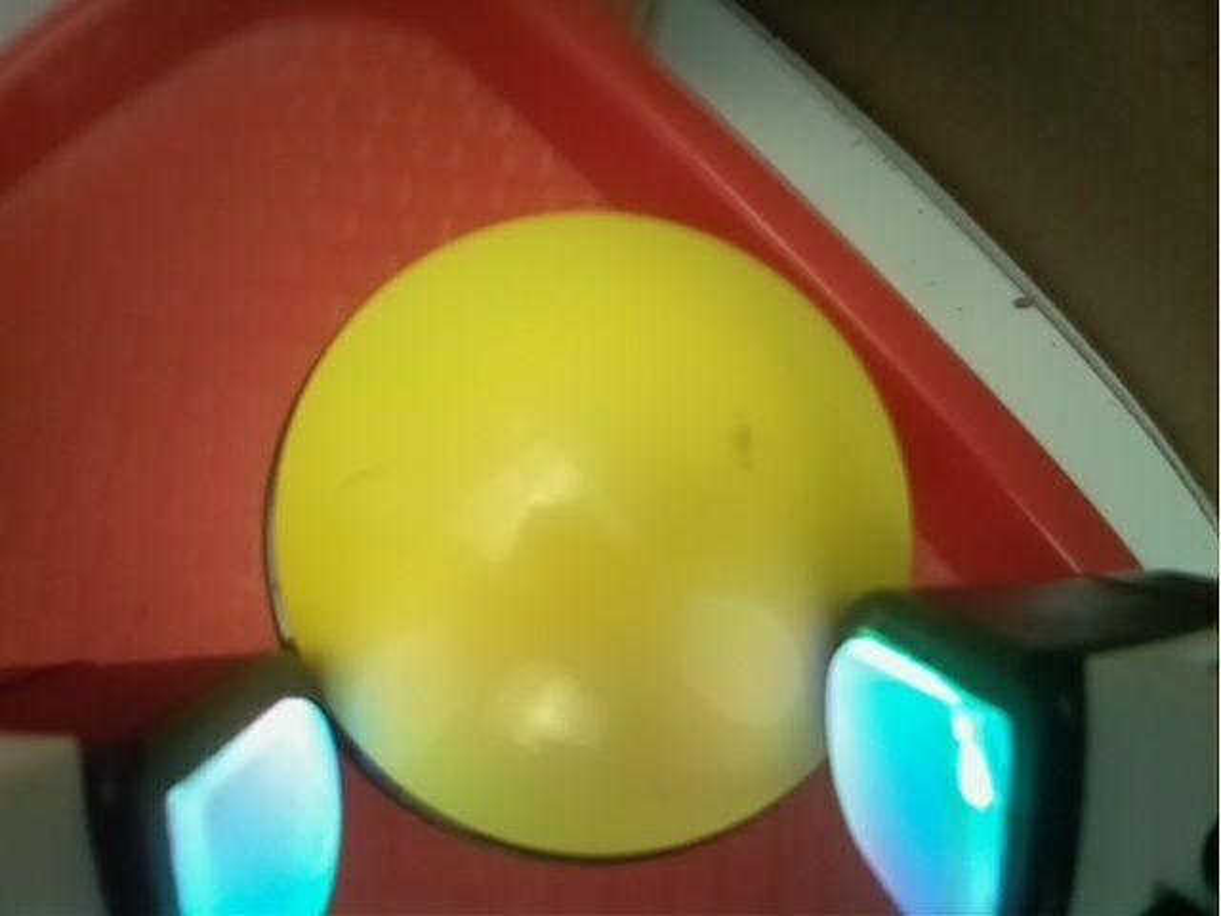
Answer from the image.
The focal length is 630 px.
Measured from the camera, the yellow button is 6.1 centimetres away.
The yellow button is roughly 6.1 centimetres across.
